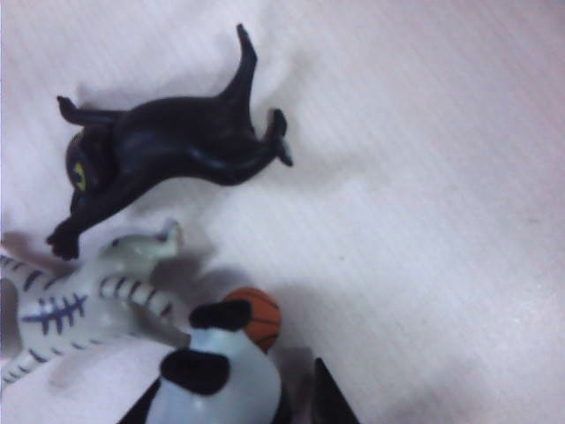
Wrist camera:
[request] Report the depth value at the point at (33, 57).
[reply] ~10.8 cm.
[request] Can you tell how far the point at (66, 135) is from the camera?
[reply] ~10.8 cm.
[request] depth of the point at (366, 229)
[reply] ~10.4 cm.
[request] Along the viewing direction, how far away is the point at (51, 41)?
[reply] ~10.7 cm.
